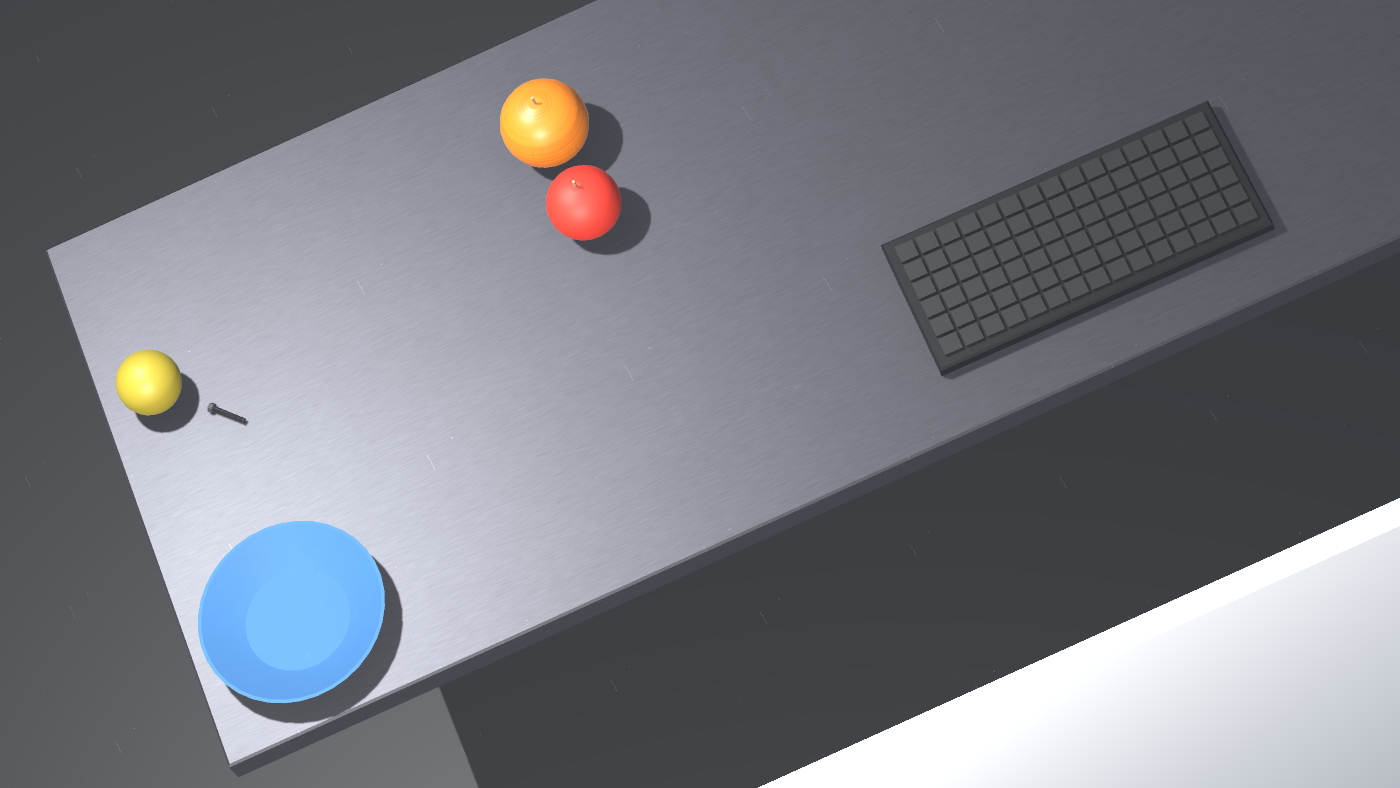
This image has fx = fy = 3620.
distance from camera to the bolt @ (216, 409): 3.12 meters
the ball @ (148, 382) distance from lens: 3.09 meters
camera depth of the spot at (703, 333): 3.06 meters
distance camera to the plate @ (291, 611): 3.03 meters
the keyboard @ (1076, 237) distance from viewpoint: 3.01 meters
nearer the camera, the spot at (266, 535) or the spot at (78, 368): The spot at (266, 535)
depth to the spot at (401, 385): 3.10 meters
the spot at (967, 285) depth: 3.02 meters
